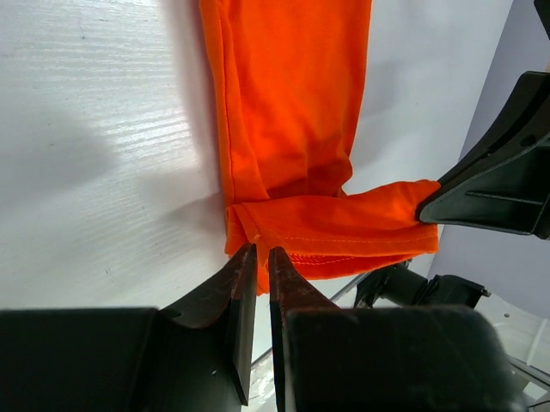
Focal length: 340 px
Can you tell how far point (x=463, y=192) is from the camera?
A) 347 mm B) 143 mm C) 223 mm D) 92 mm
C
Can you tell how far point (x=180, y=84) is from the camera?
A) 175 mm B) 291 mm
A
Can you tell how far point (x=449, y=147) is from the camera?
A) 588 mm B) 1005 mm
A
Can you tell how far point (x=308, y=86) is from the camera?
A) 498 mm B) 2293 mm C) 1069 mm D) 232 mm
D
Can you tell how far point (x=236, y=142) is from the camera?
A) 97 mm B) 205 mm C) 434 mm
B
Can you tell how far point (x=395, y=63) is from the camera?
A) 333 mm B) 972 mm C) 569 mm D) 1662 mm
A
